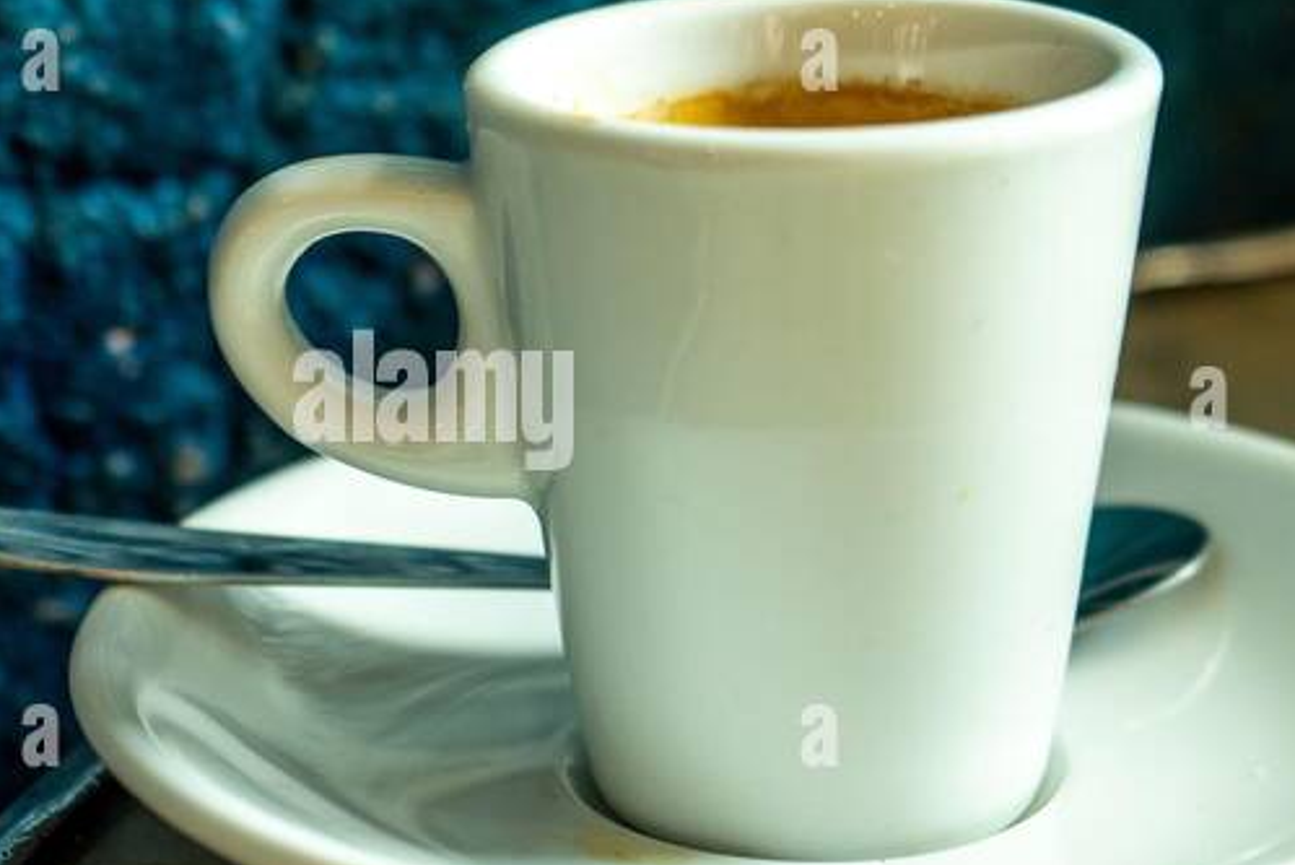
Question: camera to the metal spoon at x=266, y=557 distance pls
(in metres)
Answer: 0.385

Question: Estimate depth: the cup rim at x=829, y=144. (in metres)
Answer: 0.335

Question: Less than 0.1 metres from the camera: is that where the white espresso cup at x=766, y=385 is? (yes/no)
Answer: No

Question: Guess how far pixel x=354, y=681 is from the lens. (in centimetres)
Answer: 39.2

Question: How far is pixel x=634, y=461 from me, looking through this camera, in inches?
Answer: 14.0

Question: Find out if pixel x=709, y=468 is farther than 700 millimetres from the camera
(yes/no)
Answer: No

